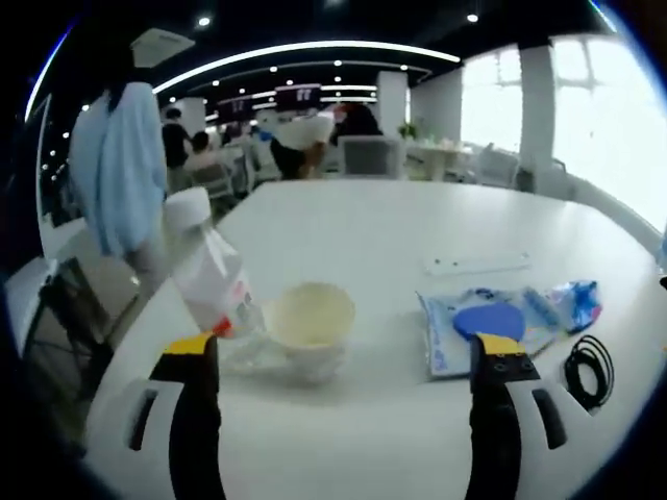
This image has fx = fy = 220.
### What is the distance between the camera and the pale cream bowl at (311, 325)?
approximately 0.161 m

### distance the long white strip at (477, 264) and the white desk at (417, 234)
approximately 0.138 m

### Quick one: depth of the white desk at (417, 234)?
approximately 0.427 m

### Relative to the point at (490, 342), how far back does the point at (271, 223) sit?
approximately 0.411 m

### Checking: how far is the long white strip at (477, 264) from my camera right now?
approximately 0.333 m

